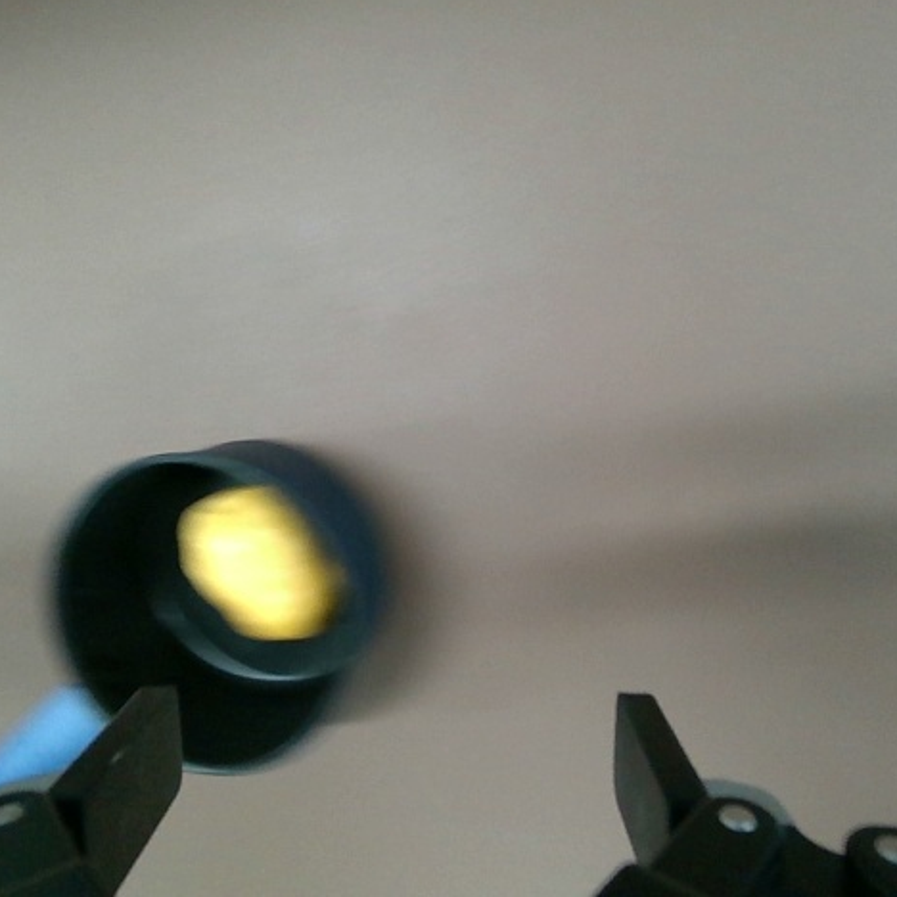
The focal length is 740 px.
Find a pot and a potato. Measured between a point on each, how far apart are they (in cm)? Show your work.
Pot: pixel (125, 648), depth ~ 43.2 cm
Potato: pixel (259, 562), depth ~ 40.9 cm
Difference across the image ~ 10.1 cm
Depth difference = 43.2 - 40.9 = 2.3 cm
Straight-line distance = sqrt(difference across the image**2 + depth difference**2) = sqrt(10.1**2 + 2.3**2) = 10.4 cm
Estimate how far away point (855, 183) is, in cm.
36.1
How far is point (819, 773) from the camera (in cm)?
40.5
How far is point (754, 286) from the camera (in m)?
0.377
